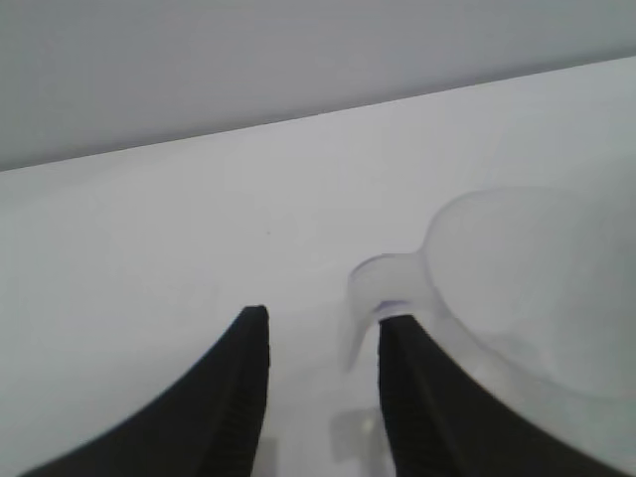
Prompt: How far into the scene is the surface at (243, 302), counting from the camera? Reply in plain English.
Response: The distance between the lens and the surface at (243, 302) is 223 millimetres.

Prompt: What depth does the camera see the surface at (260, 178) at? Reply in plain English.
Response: Along the camera's viewing axis, the surface at (260, 178) is 292 millimetres out.

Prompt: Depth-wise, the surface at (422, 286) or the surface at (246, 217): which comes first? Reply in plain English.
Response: Of the surface at (422, 286) and the surface at (246, 217), the camera is closer to the surface at (422, 286).

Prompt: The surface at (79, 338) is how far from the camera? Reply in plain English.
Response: The surface at (79, 338) is at a depth of 218 millimetres.

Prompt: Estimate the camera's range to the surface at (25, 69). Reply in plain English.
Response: From the viewpoint of this photo, the surface at (25, 69) is 300 millimetres away.

